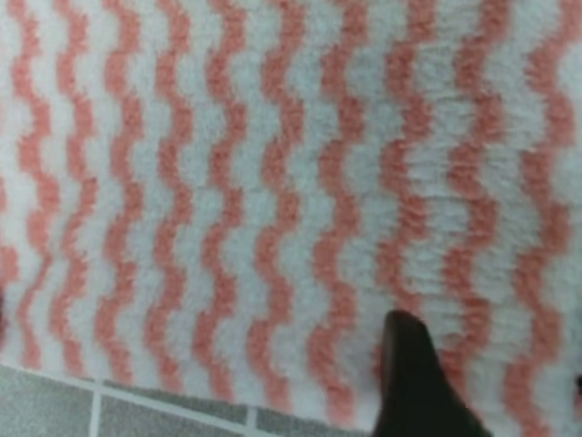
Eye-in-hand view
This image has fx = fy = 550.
the point at (56, 412) to the point at (220, 225) depth separation: 4.2 centimetres
distance from camera to the point at (255, 177): 15.1 centimetres
the point at (231, 269) distance from lens: 15.3 centimetres
the point at (220, 225) to the point at (322, 246) straight line: 3.1 centimetres
est. distance the point at (56, 412) to the point at (255, 177): 11.6 centimetres
depth of the point at (230, 216): 15.4 centimetres
depth of the point at (322, 246): 14.3 centimetres
